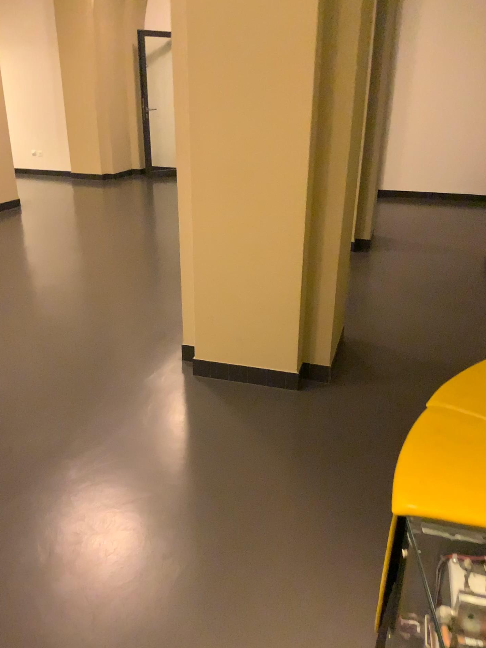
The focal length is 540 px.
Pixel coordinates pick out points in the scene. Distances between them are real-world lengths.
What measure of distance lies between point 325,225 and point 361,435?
0.94 m

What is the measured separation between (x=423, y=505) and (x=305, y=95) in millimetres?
1619

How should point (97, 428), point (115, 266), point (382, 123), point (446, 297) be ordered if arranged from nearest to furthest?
1. point (97, 428)
2. point (446, 297)
3. point (115, 266)
4. point (382, 123)

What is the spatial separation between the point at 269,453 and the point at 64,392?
3.57 feet

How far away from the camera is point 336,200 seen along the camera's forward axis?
7.90 feet

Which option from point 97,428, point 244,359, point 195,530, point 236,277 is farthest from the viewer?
point 244,359

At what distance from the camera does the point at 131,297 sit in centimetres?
384

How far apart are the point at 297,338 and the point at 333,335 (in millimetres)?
209

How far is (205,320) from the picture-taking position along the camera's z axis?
8.94 feet

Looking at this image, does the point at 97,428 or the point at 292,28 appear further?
the point at 97,428

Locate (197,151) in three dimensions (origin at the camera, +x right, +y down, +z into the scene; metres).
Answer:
(-0.20, -0.78, 2.44)

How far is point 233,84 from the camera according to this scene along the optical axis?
2.25m

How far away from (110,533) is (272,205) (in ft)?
4.80

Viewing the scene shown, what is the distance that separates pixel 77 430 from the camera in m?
2.37

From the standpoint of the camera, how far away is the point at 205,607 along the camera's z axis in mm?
1563

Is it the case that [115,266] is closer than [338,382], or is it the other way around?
[338,382]

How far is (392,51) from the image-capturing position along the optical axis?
4575mm

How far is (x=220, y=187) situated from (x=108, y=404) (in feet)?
3.73

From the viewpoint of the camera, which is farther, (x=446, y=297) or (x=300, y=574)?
(x=446, y=297)

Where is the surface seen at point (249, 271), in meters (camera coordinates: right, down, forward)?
(0.03, -0.24, 2.54)

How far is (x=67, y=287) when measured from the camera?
4.00 meters

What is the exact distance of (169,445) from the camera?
7.45 ft

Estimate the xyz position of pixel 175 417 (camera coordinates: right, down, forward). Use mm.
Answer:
(-309, 426, 2469)
